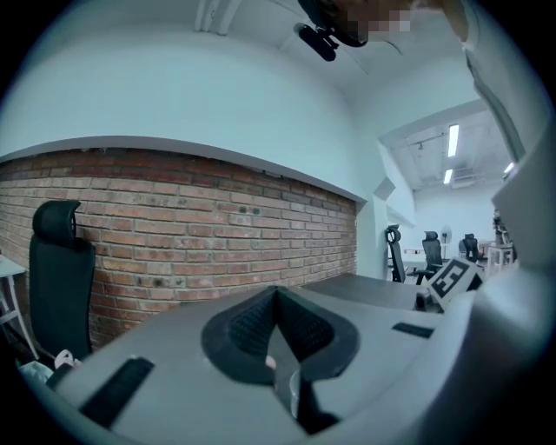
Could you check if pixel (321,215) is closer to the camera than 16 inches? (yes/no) No
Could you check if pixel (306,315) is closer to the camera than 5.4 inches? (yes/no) Yes
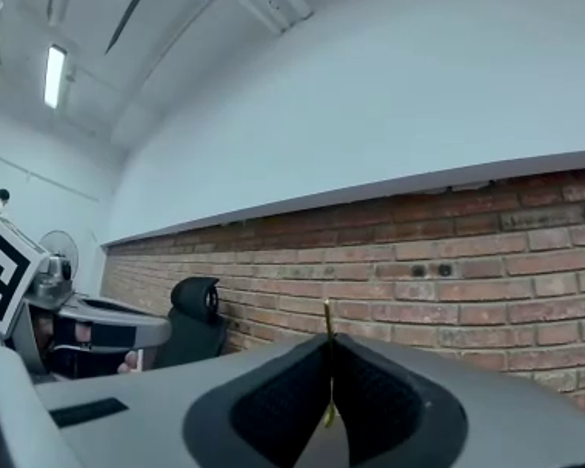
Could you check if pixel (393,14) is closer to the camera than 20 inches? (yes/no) No
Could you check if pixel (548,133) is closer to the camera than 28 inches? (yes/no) Yes
